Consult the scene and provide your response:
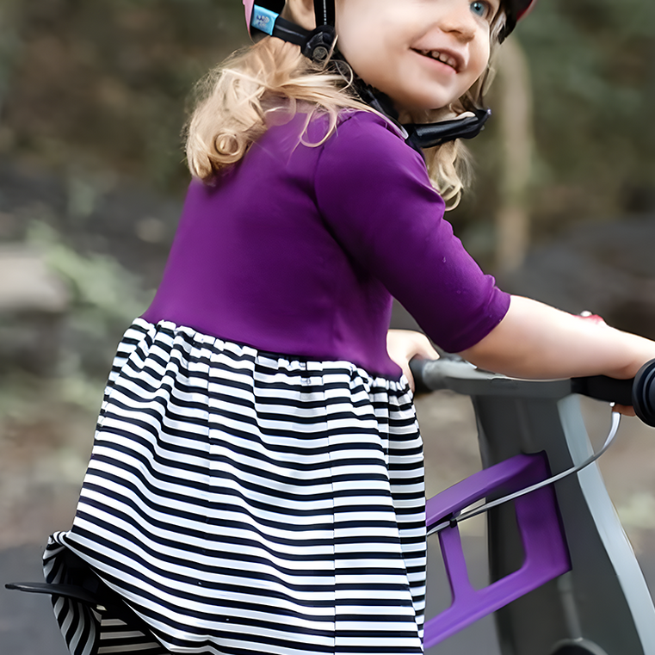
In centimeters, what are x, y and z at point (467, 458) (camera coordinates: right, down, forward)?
(69, 64, 535)

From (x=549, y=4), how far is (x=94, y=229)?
147 inches

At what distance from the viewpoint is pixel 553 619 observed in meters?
1.82

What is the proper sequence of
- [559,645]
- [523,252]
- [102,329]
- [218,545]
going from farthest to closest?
[523,252] → [102,329] → [559,645] → [218,545]

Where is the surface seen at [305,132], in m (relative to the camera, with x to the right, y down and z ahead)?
(-0.03, -0.26, 1.46)

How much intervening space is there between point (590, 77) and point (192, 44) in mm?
3017

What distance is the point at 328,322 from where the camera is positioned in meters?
1.46

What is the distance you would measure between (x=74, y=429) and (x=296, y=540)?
14.4 ft

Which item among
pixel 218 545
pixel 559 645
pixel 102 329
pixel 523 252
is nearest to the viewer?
pixel 218 545

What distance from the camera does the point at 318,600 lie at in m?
1.36

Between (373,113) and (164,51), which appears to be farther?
(164,51)

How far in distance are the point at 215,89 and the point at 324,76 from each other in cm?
18

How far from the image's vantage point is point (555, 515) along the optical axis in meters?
1.78

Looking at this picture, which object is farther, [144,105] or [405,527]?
[144,105]

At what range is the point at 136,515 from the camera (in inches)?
54.9

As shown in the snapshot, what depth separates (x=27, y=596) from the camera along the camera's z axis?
12.3 ft

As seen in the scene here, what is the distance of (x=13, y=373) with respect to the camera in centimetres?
606

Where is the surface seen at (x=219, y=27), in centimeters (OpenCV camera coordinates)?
(-81, -225, 819)

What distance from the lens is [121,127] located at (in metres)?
8.37

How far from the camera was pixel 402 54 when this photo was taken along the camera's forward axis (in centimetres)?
157

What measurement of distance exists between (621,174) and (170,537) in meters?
7.77

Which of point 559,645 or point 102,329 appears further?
point 102,329

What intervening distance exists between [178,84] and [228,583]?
730 cm
